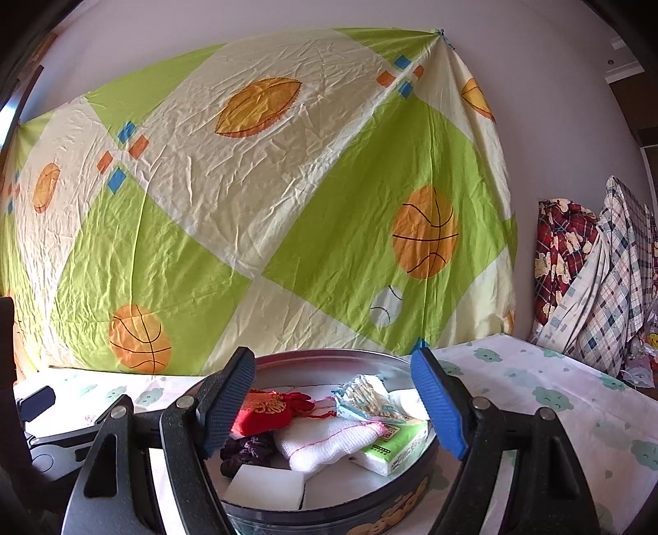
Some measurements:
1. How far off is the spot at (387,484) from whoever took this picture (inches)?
About 4 in from the camera.
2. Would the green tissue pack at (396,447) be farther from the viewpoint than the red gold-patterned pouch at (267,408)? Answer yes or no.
no
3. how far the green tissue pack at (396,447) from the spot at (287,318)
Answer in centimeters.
Straight line: 28 cm.
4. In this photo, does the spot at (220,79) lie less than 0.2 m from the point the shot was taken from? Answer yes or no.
no
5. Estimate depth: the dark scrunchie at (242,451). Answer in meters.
Depth: 0.18 m.
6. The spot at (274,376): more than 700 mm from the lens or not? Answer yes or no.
no
